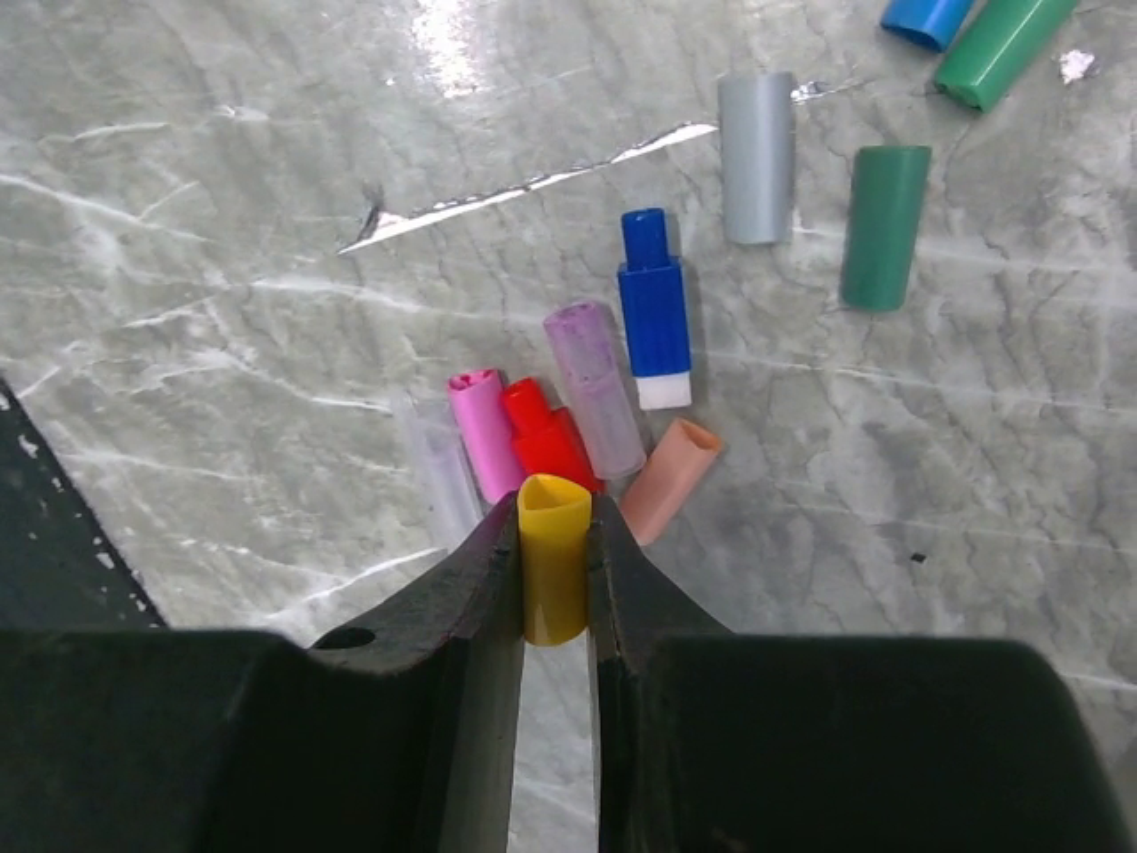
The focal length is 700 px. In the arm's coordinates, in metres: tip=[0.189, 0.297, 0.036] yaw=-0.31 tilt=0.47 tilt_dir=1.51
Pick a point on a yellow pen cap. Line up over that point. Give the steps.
Yellow pen cap: at (553, 576)
Spot straight below the gripper: (566, 479)
Error right in the image ~ 0.005 m
Error up in the image ~ 0.005 m, after correcting for the viewing angle (in raw pixels, the point is below the landing spot)
Image right, in the arm's axes = (cos(yaw), sin(yaw)) = (cos(-0.31), sin(-0.31)) = (0.952, -0.305)
Image up, in the arm's axes = (-sin(yaw), cos(yaw)) = (0.305, 0.952)
Move = error right * image right + error up * image up = 0.005 * (0.952, -0.305) + 0.005 * (0.305, 0.952) = (0.006, 0.003) m
Target = tip + move = (0.189, 0.297) + (0.006, 0.003) = (0.195, 0.300) m
Distance to move = sqrt(0.006**2 + 0.003**2) = 0.007 m
Lined up before the move (within 0.02 m)? 0.007 < 0.02, so yes
